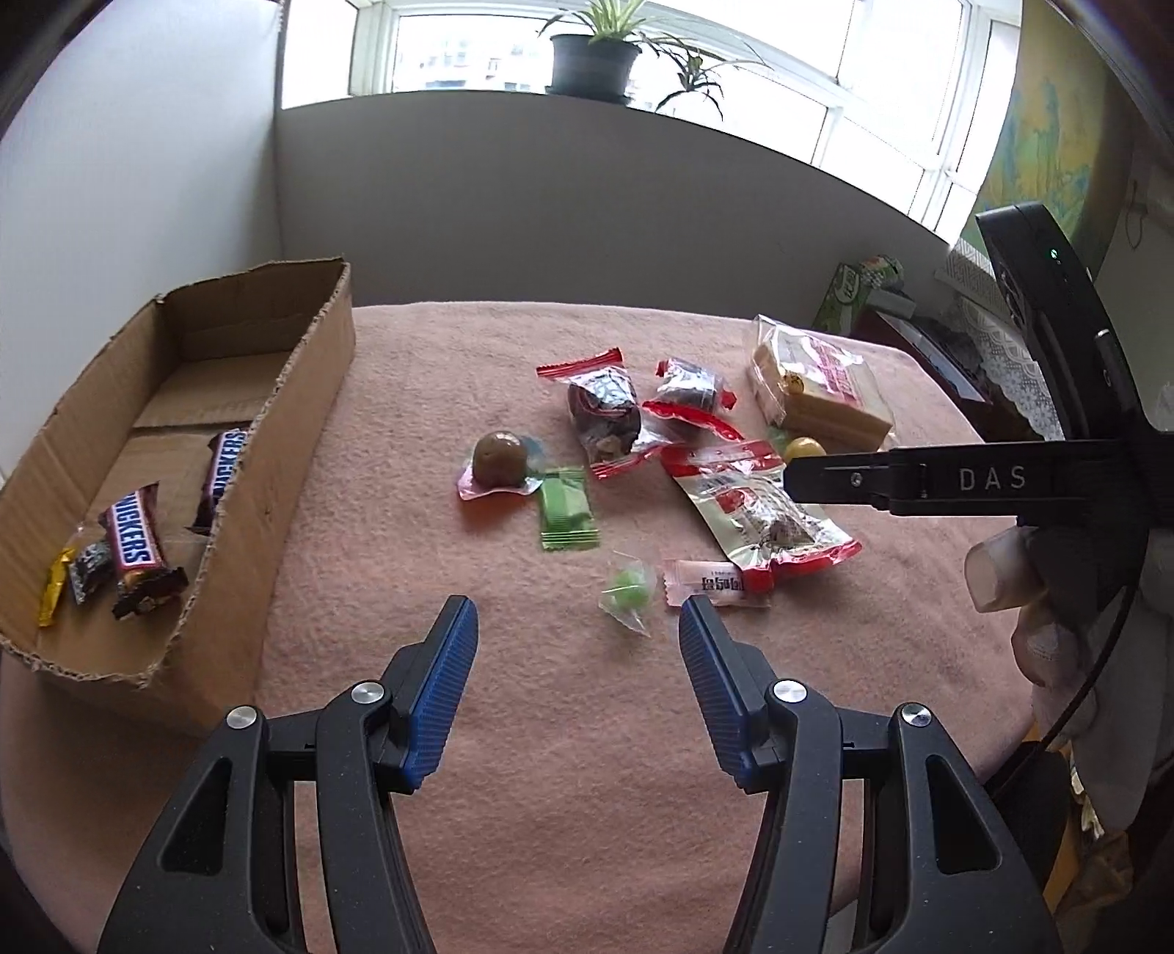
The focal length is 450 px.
### Which edge of the photo, right or left, is the cardboard box @ (254, 349) nearer to?
left

### Which image half, left or right, should the arm drop a lid in so it shares a side with the part of the cardboard box @ (254, 349)?
left

